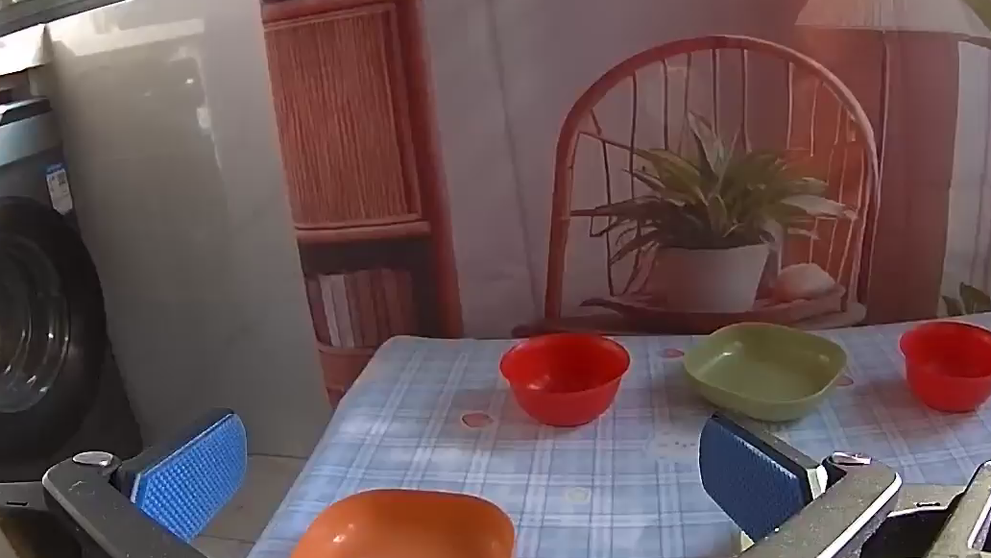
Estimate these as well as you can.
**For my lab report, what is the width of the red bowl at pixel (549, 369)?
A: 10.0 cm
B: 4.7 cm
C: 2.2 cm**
A

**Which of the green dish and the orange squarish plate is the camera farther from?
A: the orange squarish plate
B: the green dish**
B

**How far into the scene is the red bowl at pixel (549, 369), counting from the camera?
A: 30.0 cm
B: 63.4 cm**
B

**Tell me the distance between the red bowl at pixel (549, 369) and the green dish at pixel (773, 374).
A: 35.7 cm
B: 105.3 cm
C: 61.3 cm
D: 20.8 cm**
D

